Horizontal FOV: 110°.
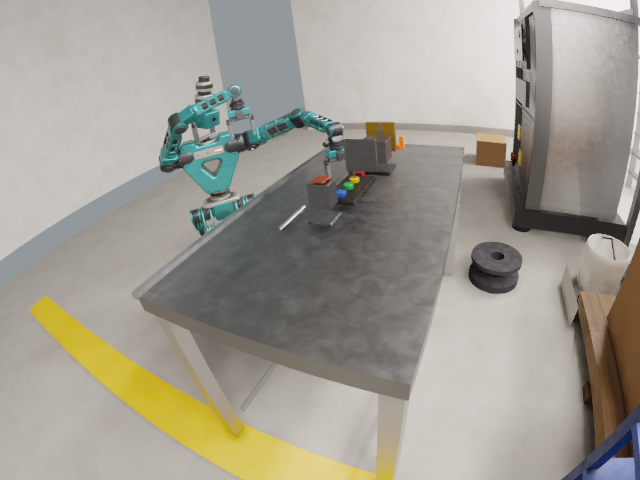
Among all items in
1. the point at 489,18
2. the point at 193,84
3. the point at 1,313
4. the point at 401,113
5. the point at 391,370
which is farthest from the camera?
the point at 193,84

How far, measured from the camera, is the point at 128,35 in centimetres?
487.6

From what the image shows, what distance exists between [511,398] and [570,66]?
2246 millimetres

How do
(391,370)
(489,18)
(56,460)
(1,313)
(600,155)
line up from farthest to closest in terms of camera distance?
(489,18), (1,313), (600,155), (56,460), (391,370)

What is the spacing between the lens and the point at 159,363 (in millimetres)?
1755

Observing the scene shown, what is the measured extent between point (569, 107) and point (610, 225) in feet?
3.447

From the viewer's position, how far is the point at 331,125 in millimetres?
1321

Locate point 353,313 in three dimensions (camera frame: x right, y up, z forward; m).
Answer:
(0.076, -0.166, 0.737)

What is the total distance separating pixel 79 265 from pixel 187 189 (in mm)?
1986

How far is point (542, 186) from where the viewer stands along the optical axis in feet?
7.317

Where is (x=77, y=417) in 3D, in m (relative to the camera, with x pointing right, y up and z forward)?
(-1.411, -1.033, 1.374)

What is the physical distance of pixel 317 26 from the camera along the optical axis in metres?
5.636

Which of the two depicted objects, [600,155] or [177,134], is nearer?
[177,134]

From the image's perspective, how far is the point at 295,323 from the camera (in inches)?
28.80

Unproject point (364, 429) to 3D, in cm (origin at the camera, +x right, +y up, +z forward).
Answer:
(19.8, -84.4, 130.5)

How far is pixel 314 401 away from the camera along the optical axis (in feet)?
4.830

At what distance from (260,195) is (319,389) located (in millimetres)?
974

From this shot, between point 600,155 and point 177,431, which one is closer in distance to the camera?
point 177,431

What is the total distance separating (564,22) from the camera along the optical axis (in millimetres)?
1542

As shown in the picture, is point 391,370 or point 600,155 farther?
point 600,155

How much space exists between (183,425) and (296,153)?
4.602m

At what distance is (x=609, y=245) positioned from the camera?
1732mm

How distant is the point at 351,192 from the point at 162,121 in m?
6.438
